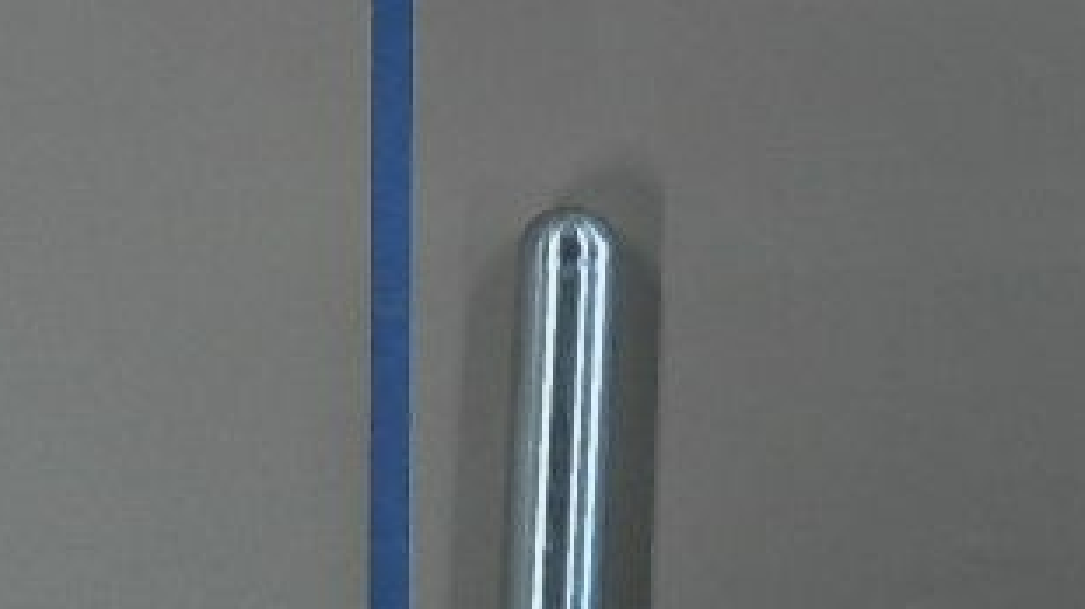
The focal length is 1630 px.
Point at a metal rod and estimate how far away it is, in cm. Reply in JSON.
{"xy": [554, 512], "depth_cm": 37.7}
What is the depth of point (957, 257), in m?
0.391
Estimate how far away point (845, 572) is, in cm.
39.3
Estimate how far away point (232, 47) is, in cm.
39.2
